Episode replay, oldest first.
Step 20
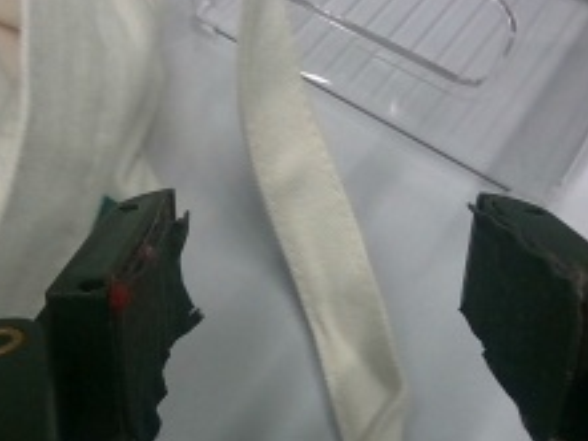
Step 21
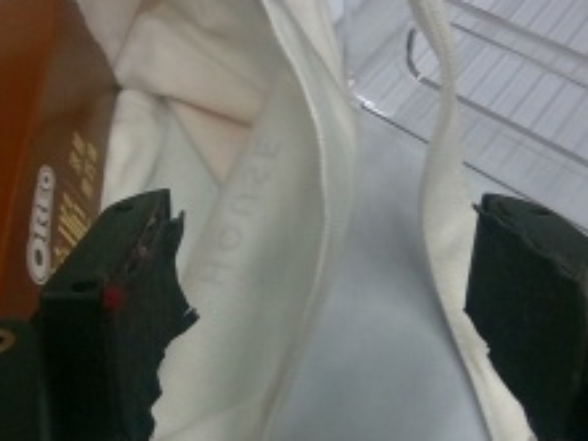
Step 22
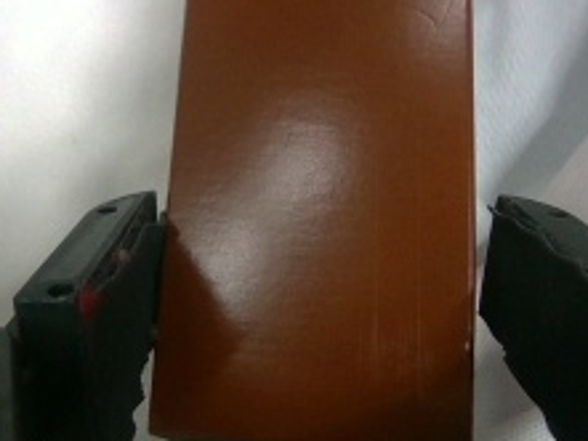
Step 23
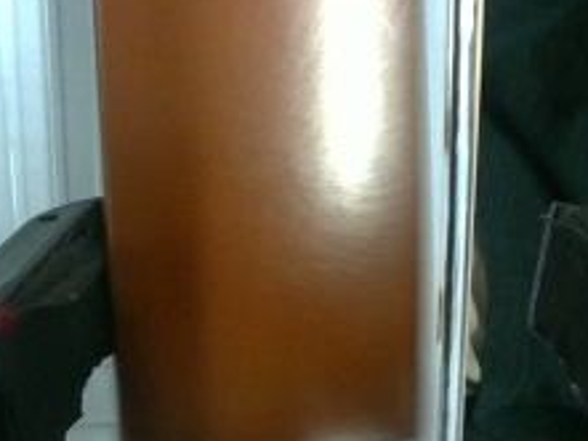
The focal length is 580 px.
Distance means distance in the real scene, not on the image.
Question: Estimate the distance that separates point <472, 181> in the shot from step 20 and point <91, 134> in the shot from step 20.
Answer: approx 12.2 centimetres

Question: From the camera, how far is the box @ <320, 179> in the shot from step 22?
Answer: The depth is 8.2 centimetres.

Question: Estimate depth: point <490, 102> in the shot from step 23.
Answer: Its depth is about 25.5 centimetres.

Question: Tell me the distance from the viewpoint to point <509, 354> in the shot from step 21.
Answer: It's about 9.0 centimetres away.

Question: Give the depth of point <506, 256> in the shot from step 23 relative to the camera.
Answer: 25.4 centimetres or so.

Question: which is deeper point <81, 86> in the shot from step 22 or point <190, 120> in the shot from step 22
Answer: The more distant is point <81, 86> in the shot from step 22.

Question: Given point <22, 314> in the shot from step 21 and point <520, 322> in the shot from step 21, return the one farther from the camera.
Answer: Point <22, 314> in the shot from step 21 is further away.

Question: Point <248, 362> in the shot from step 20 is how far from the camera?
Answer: About 16.7 centimetres.

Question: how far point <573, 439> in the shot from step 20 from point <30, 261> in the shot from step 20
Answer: I'd say 12.0 centimetres.

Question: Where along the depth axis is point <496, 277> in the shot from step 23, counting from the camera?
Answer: Depth: 25.6 centimetres.

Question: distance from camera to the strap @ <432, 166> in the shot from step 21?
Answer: Around 18.7 centimetres.

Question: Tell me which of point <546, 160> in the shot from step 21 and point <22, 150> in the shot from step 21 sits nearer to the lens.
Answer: Pretty sure it's point <22, 150> in the shot from step 21.

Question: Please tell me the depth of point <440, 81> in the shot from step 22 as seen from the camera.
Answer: Estimated at 8.3 centimetres.

